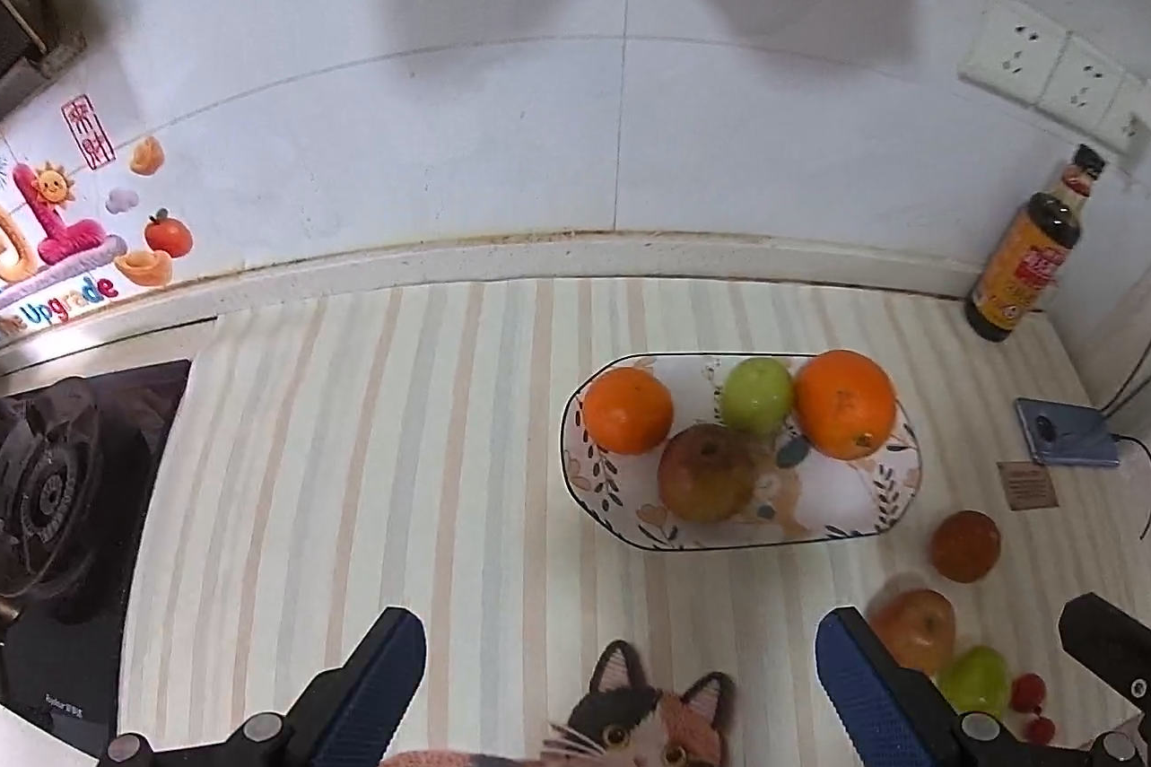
Which direction, right or left, is a sideways-moving arm going if it passes over the brownish fruit seen at x=705, y=466 before the small brown card seen at x=1029, y=486?
right
If the robot visits the brownish fruit seen at x=705, y=466 first and then the brown fruit seen at x=915, y=624, which way does it travel between them, right or left?
right
If the arm slides the green apple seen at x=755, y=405 to the right in the image, does that move it away from or toward the small brown card seen at x=1029, y=486?
toward
Turn this picture upside down. Is the blue phone then on the right or left of the green apple?
left
